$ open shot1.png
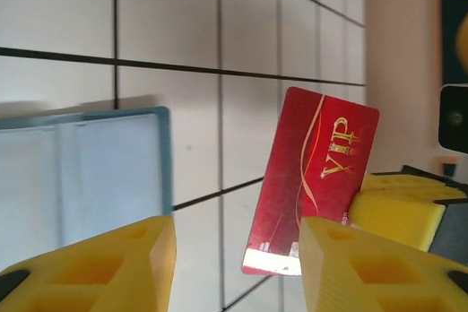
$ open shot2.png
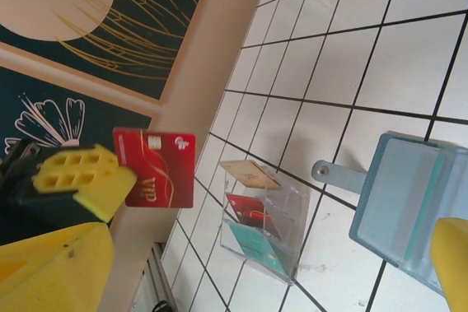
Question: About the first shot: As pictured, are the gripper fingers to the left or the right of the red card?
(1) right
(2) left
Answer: 2

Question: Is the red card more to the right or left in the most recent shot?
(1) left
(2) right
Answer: 1

